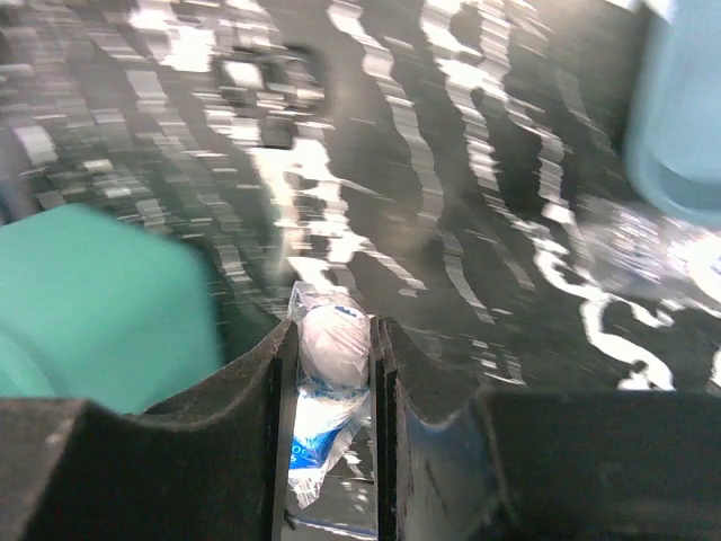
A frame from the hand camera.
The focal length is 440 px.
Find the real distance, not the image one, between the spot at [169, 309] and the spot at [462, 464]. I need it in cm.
about 27.8 cm
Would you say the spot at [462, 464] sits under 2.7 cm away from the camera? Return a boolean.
false
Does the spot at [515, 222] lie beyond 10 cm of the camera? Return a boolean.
true
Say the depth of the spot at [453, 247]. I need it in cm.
about 21.2 cm
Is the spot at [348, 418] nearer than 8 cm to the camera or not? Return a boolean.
false
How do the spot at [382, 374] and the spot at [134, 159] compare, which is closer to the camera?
the spot at [382, 374]
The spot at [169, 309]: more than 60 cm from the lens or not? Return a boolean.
false
